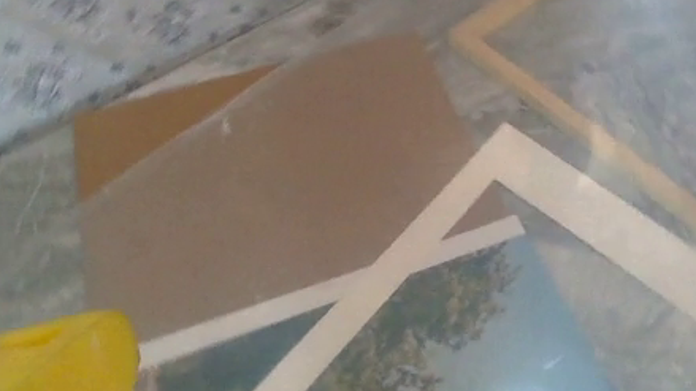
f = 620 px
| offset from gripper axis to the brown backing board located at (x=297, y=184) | left by 9 cm and down by 19 cm |
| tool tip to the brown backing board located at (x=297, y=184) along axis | 34 cm |
